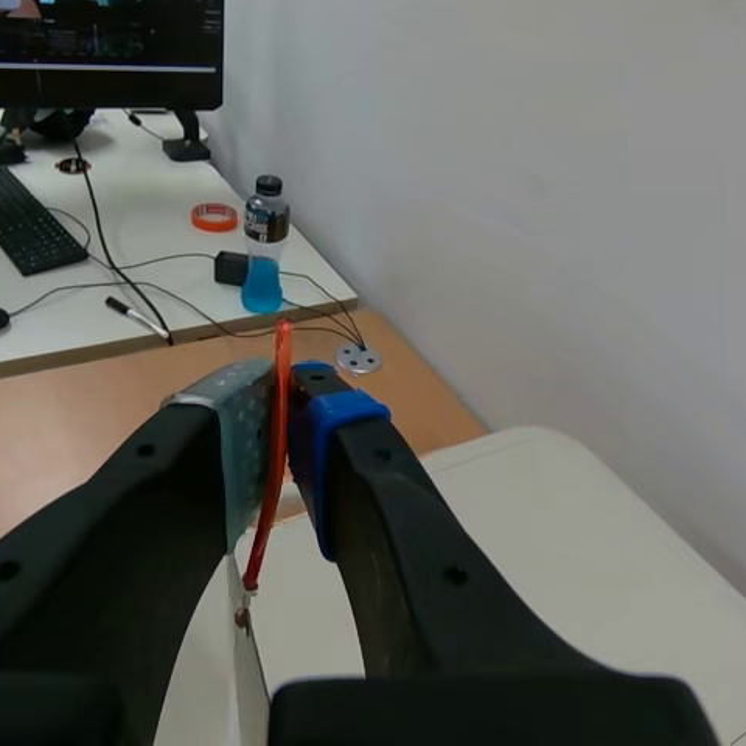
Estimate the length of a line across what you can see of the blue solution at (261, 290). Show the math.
Real span ≈ 9.1 cm
Opposite edges: (261, 257), (261, 313)
Apparent span = 313 − 257 = 56 px
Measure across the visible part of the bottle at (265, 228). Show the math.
Real span ≈ 22.3 cm
Opposite edges: (258, 313), (270, 177)
Apparent span = √((270 − 258)² + (313 − 177)²) = 137 px
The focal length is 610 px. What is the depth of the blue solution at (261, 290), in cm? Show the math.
Depth = focal length × real span ÷ apparent span = 610 × 9.1 ÷ 56 = 99.1 cm
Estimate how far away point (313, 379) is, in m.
0.117
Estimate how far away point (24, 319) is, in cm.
90.7
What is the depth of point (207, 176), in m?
1.373
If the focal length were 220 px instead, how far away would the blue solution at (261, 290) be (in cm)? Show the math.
Depth = focal length × real span ÷ apparent span = 220 × 9.1 ÷ 56 = 35.8 cm
